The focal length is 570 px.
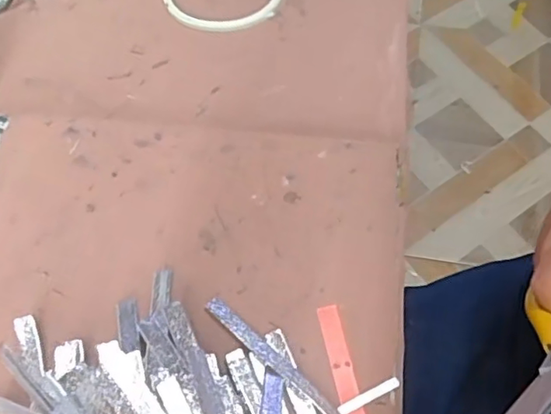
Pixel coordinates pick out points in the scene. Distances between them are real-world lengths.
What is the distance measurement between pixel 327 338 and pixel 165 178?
127 mm

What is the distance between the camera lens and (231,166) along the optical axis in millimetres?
323

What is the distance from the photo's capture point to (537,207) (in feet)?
3.623

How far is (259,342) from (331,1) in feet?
0.876

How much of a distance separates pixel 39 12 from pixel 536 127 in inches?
42.96

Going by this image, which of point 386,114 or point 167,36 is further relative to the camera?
point 167,36

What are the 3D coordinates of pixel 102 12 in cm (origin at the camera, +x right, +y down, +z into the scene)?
(-12.4, -14.1, 42.2)

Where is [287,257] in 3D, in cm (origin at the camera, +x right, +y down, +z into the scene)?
(0.6, 2.7, 30.0)

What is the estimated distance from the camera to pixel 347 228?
0.305 metres

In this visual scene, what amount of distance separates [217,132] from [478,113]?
1041 millimetres

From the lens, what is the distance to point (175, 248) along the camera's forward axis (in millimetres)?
304

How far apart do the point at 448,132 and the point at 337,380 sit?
1.047 metres

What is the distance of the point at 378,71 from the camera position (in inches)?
15.47

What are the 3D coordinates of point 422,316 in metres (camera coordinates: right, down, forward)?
(0.112, 0.083, 0.425)

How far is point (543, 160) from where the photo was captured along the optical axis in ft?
3.832

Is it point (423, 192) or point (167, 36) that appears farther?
point (423, 192)

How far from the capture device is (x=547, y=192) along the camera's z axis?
111.8cm

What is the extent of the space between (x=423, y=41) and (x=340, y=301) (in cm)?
117.1

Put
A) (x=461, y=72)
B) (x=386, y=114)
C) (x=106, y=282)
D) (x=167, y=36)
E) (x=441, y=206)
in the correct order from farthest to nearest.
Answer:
(x=461, y=72), (x=441, y=206), (x=167, y=36), (x=386, y=114), (x=106, y=282)

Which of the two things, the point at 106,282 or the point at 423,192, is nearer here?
the point at 106,282

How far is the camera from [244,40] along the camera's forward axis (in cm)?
40.6

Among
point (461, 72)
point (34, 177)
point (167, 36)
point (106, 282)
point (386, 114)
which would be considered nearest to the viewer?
point (106, 282)

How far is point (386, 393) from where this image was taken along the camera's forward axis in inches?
10.36
